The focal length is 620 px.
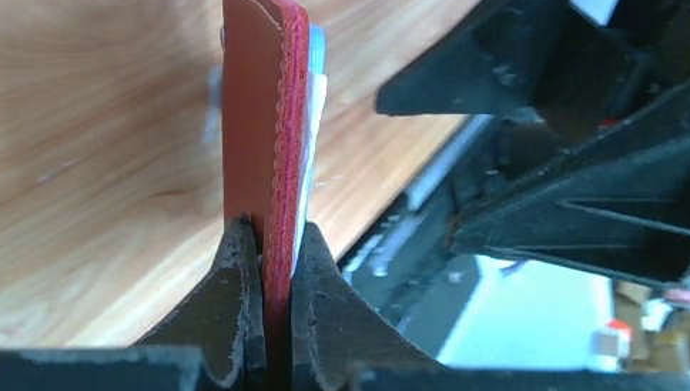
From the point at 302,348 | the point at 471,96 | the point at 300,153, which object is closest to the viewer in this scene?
the point at 302,348

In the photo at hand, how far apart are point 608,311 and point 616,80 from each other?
763 mm

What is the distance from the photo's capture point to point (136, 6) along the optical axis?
219mm

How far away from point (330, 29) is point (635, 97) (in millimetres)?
154

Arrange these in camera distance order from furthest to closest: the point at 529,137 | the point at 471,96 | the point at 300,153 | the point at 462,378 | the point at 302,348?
the point at 529,137 → the point at 471,96 → the point at 300,153 → the point at 302,348 → the point at 462,378

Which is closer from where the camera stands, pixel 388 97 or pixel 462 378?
pixel 462 378

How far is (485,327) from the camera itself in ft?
1.70

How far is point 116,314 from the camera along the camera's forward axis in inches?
8.58

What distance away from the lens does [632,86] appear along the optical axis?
0.24 metres

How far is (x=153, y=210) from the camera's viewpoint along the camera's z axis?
0.23m

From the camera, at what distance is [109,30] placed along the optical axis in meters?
0.21

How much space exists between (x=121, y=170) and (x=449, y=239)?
0.12 metres

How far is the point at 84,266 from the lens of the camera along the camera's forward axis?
20.6cm

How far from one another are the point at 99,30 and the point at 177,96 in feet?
0.14

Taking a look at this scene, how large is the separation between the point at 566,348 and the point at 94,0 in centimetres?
67.5

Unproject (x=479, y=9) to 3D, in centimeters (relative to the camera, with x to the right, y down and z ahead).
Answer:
(5.4, -7.6, 25.4)

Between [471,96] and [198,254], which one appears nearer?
[198,254]

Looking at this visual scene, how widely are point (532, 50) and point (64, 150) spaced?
0.629 feet

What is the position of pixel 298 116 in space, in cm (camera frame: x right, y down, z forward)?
(-0.7, -1.2, 9.6)

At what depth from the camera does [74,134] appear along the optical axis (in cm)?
20.1

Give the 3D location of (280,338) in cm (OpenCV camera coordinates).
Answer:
(-0.9, 1.8, 8.0)

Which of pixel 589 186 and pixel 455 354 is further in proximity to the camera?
pixel 455 354

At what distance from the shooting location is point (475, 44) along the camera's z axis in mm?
256
